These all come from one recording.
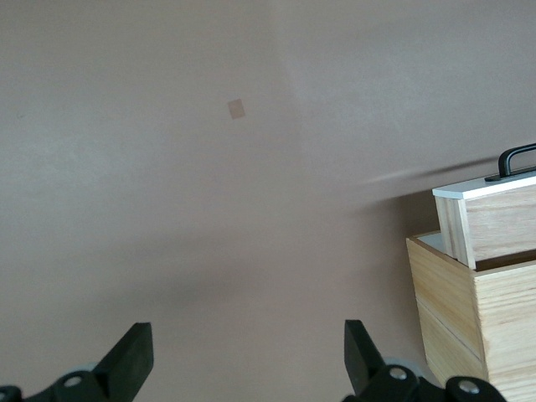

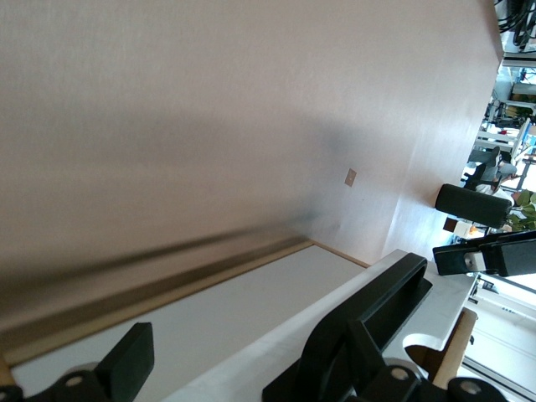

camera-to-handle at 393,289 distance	20.9 centimeters
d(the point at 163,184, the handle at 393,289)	17.5 centimeters
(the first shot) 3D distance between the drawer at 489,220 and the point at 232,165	39.6 centimeters
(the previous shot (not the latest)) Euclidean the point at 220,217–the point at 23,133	37.0 centimeters
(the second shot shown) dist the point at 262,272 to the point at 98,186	19.2 centimeters
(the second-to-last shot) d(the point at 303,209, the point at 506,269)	30.0 centimeters
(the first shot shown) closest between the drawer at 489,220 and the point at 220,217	the drawer at 489,220
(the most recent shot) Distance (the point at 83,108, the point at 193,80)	7.8 centimeters
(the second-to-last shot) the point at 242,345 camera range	60.1 centimeters
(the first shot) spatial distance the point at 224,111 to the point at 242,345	42.4 centimeters
